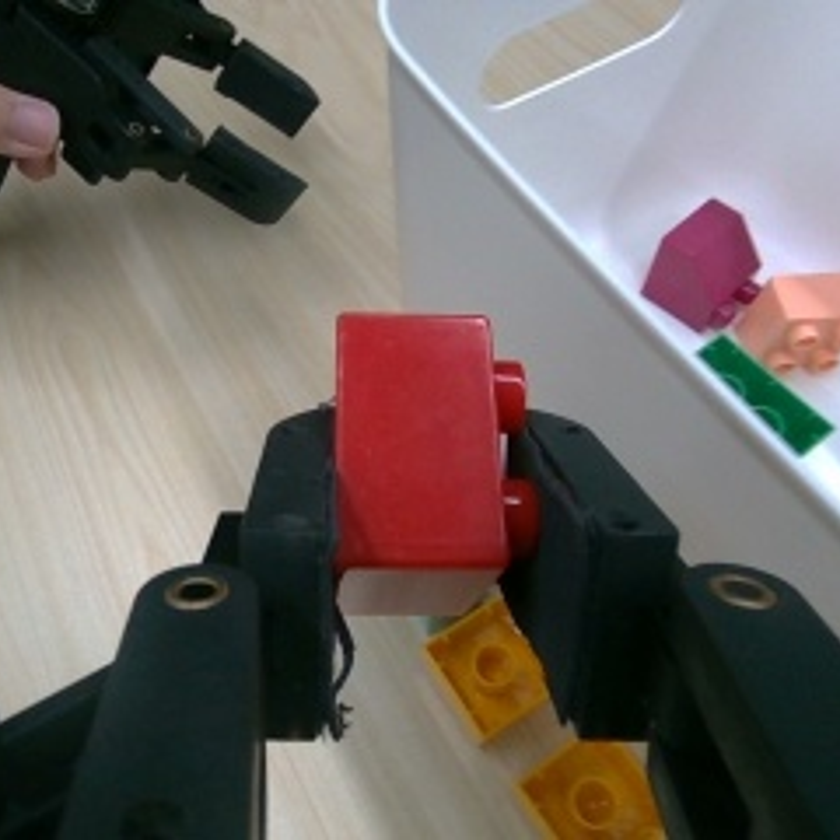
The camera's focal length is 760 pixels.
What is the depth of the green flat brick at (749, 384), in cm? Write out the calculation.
Real span: about 4.8 cm
Endpoints: (703, 346), (818, 442)
Span in pixels = sqrt((818 - 703)^2 + (442 - 346)^2) = 150 px
Distance from the camera = focal length * real span / span in pixels = 760 * 4.8 / 150 = 24.3 cm
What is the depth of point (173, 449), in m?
0.29
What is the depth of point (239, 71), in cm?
31.4
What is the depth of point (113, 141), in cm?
25.4
